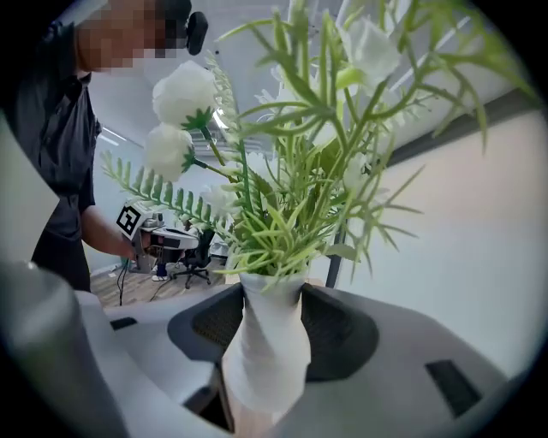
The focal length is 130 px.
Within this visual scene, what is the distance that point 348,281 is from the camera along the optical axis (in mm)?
1066

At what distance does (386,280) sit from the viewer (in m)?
0.655

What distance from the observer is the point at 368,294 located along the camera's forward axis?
77.5 cm

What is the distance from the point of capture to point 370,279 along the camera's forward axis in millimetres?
805

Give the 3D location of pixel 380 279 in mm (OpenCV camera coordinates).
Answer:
(741, 406, 707)

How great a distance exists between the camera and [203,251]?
5.950 ft

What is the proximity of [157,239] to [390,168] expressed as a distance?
1.280 meters

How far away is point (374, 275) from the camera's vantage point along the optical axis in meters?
0.770

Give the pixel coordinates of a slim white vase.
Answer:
(265, 351)

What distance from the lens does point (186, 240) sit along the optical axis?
0.251m

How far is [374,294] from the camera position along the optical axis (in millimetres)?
720

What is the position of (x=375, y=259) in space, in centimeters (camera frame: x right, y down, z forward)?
(75.3, 28.7, 79.8)
